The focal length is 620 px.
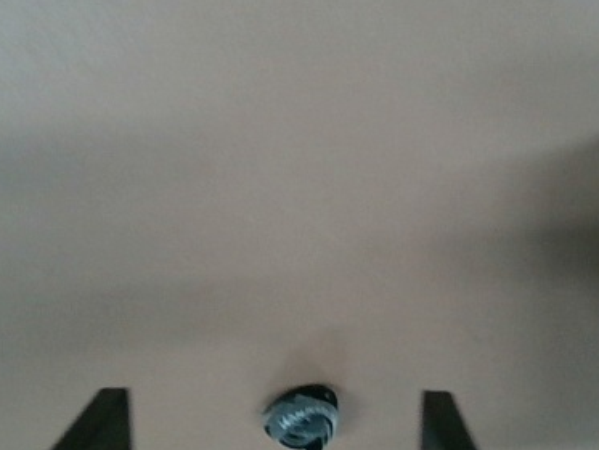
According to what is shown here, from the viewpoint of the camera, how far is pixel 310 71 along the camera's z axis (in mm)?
290

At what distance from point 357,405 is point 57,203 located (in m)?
0.19

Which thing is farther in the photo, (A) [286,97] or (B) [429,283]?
(B) [429,283]

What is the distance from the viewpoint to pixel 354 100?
0.958 feet

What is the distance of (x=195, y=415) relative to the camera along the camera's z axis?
0.35m

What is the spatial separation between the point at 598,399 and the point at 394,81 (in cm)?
20.0

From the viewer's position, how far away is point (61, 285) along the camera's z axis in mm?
335

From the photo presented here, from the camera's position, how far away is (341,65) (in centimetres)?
28.8

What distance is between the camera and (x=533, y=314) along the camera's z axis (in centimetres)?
31.6

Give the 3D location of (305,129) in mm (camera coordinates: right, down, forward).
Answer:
(3, -46, 298)

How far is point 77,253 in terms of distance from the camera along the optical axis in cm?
32.9

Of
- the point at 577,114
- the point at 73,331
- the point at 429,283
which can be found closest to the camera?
the point at 577,114

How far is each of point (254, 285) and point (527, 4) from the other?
0.19m

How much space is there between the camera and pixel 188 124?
11.92 inches

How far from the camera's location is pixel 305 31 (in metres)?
0.28

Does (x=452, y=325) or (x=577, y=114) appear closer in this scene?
(x=577, y=114)

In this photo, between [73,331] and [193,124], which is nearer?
[193,124]

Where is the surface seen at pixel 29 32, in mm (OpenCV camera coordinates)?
(-129, -92, 296)

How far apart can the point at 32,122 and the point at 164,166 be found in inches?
2.71

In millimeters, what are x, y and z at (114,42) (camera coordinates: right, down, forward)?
(-87, -87, 294)

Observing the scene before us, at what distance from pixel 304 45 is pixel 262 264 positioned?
0.364 feet

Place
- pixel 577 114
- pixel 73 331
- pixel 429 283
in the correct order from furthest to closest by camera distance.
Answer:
pixel 73 331 > pixel 429 283 > pixel 577 114

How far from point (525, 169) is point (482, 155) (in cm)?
2.2
